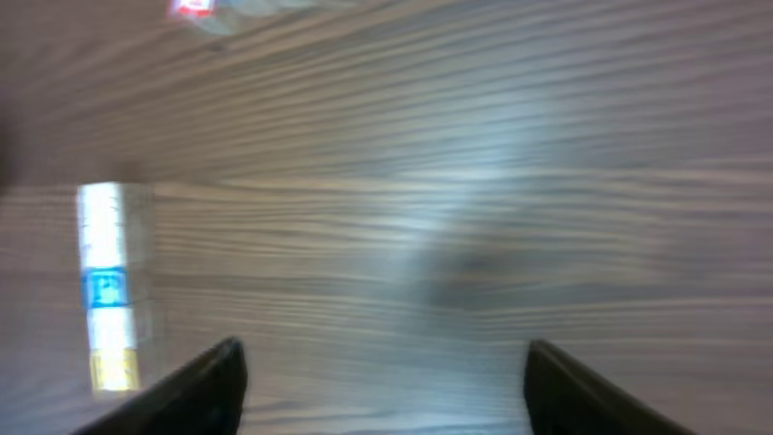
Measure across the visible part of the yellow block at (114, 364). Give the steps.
Physical size: about 3.0 cm
Opposite edges: (114, 349), (114, 390)
Size in the image = 390 - 349 = 41 px
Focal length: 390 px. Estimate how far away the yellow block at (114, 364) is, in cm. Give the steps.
Depth = focal length * physical size / size in the image = 390 * 3.0 / 41 = 28.5 cm
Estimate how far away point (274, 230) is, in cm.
28.6
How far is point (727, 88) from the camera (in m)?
0.22
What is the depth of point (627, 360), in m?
0.24
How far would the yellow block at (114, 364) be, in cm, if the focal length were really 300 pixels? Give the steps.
Depth = focal length * physical size / size in the image = 300 * 3.0 / 41 = 22.0 cm
